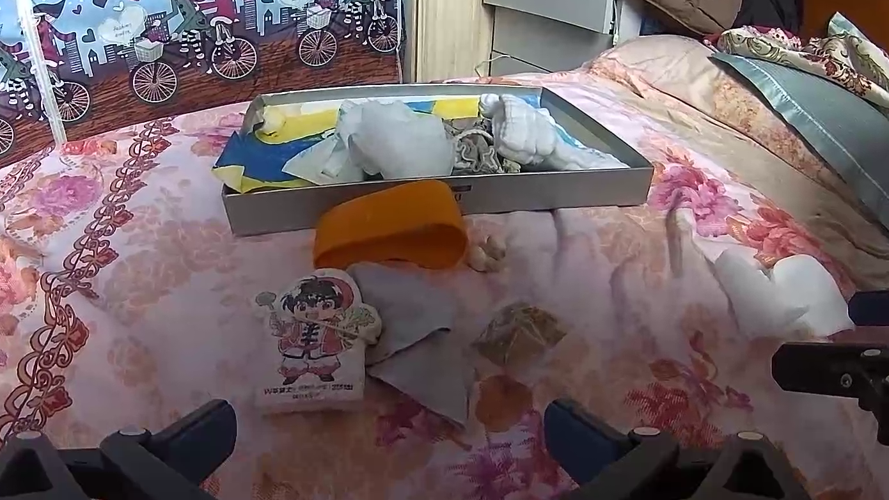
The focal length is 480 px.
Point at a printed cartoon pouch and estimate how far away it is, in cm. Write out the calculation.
Pixel: (322, 328)
Edge pixels: (267, 341), (376, 340)
Size in pixels = sqrt((376 - 267)^2 + (341 - 340)^2) = 109 px
True size: about 5.8 cm
Depth = focal length * true size / size in pixels = 480 * 5.8 / 109 = 25.5 cm
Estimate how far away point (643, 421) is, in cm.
20.8
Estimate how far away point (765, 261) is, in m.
0.308
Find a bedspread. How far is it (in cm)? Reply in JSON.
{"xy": [73, 293], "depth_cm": 26.8}
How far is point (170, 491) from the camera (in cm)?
6.9
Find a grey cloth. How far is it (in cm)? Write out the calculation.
Pixel: (417, 357)
Edge pixels: (367, 352), (451, 336)
Size in pixels = sqrt((451 - 367)^2 + (352 - 336)^2) = 86 px
True size: about 4.6 cm
Depth = focal length * true size / size in pixels = 480 * 4.6 / 86 = 25.7 cm
